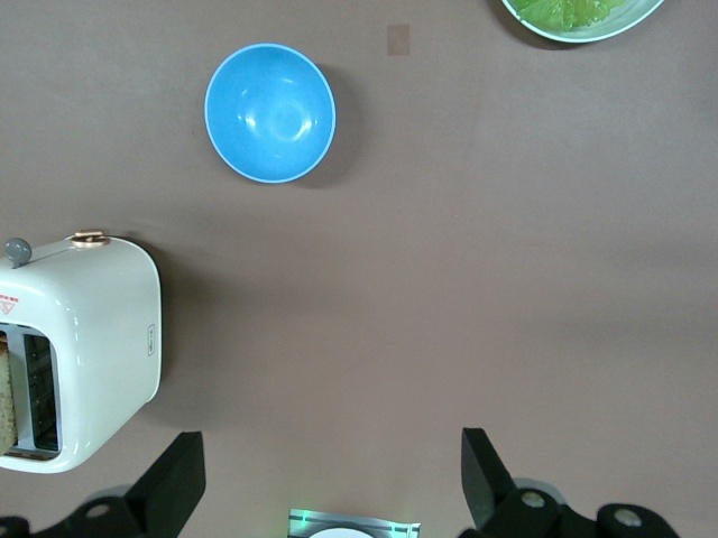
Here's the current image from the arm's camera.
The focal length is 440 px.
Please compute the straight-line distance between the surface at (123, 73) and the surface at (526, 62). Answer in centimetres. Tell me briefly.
From the surface at (123, 73) to the surface at (526, 62) it is 44.6 cm.
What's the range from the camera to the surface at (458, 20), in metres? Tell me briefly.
From the lens, the surface at (458, 20) is about 0.454 m away.
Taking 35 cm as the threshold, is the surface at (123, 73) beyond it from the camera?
yes
